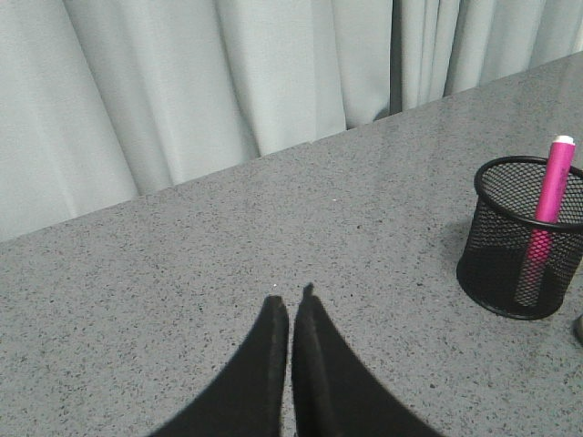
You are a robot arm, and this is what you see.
3D dist pixel <5, 51> to pixel <129, 331>:
24.7 cm
3D dist pixel <440, 100> to pixel <208, 23>:
36.6 cm
3D dist pixel <149, 311> to pixel <99, 122>:
19.7 cm
pixel <149, 311> depth:
37.3 cm
